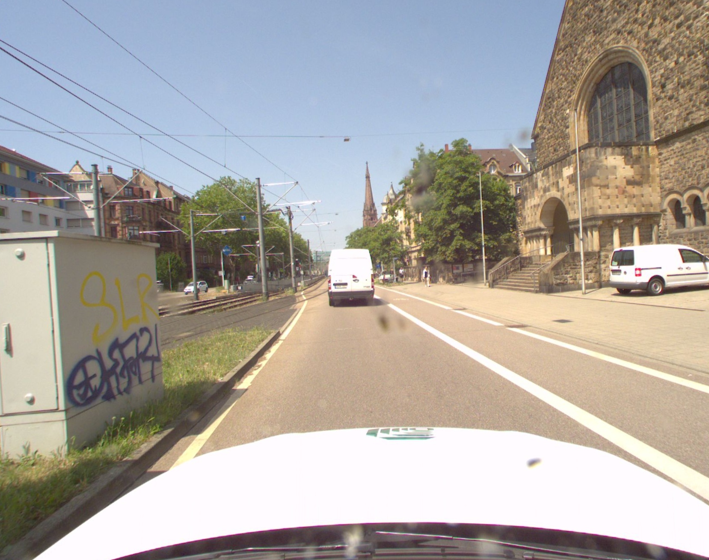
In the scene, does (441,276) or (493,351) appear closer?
(493,351)

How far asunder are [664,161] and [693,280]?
7571mm

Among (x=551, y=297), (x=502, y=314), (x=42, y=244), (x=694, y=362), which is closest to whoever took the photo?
(x=42, y=244)

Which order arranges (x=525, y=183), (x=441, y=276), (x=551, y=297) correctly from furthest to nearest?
(x=441, y=276) → (x=525, y=183) → (x=551, y=297)

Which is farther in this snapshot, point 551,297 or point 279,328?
point 551,297

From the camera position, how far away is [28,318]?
360 cm

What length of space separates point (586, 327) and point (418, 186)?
3229 centimetres

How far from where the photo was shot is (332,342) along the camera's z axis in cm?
885

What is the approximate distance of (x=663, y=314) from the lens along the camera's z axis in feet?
32.0

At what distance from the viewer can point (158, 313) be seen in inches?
197

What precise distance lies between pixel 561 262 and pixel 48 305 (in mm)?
19020

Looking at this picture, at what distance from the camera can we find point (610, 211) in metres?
18.4

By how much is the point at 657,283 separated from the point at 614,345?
8849 millimetres

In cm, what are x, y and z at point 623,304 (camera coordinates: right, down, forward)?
(837, 75, 1209)

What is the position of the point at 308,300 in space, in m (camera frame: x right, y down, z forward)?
(-2.19, 1.03, 21.49)

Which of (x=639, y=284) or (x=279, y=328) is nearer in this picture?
(x=279, y=328)

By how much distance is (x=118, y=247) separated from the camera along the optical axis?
171 inches

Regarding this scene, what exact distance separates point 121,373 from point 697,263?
692 inches

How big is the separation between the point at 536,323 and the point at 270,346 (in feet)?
21.9

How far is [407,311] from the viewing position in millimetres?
14740

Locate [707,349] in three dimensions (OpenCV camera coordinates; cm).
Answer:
(573, 112, 619)

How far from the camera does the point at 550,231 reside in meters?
23.6

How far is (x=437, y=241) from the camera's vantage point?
113 ft
